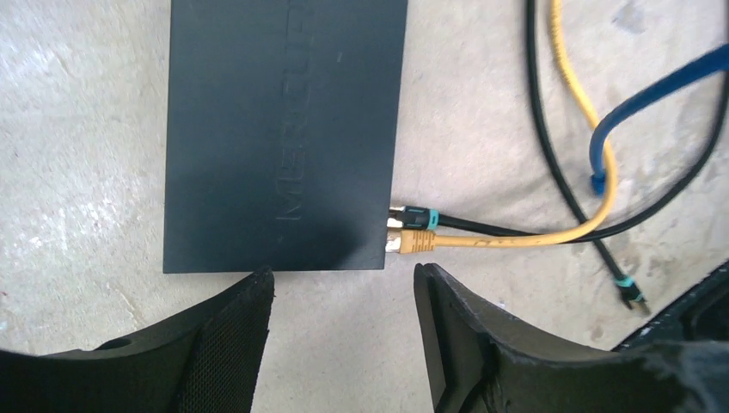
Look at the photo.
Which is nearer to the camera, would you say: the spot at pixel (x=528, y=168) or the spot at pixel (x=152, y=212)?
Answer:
The spot at pixel (x=152, y=212).
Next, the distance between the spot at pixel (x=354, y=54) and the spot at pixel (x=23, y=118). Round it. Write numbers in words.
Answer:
Five inches.
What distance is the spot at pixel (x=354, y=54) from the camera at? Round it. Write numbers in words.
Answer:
Seven inches.
